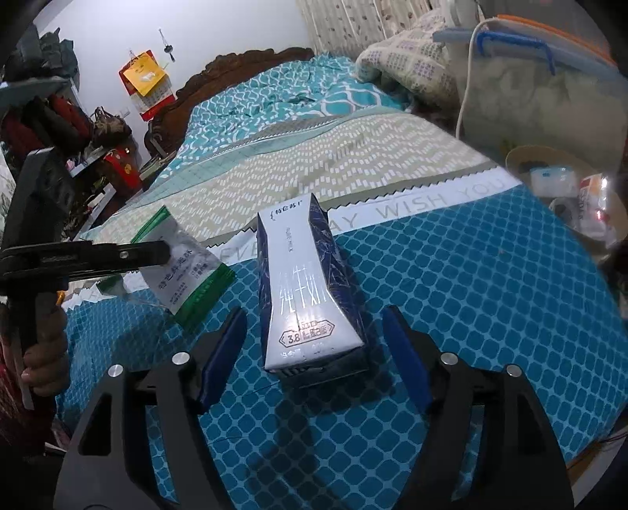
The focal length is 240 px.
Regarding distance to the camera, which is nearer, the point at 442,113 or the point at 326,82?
the point at 442,113

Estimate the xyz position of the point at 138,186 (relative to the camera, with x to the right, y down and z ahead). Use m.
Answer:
(-1.539, -0.586, 1.663)

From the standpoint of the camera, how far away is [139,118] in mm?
1592

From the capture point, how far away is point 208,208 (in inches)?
13.90

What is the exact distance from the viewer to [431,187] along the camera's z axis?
0.716 feet

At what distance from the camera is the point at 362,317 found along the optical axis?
14.9 centimetres

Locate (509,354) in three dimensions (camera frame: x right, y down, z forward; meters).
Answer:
(0.111, 0.058, 0.094)

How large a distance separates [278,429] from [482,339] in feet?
0.42

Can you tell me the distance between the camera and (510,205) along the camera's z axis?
0.16 m

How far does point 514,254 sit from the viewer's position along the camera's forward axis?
13.3 cm

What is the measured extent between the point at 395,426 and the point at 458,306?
0.08 metres

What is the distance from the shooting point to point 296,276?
122 mm

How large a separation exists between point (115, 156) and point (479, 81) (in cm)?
239.1

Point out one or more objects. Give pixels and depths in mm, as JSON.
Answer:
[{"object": "wrapper", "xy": [185, 263], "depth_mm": 182}, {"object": "blue bedspread", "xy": [471, 298], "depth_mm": 128}]

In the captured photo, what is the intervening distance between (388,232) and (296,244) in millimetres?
91

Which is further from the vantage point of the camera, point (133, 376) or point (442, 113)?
point (442, 113)

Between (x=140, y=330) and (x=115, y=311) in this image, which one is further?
(x=115, y=311)

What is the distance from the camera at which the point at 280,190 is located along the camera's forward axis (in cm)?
31.5
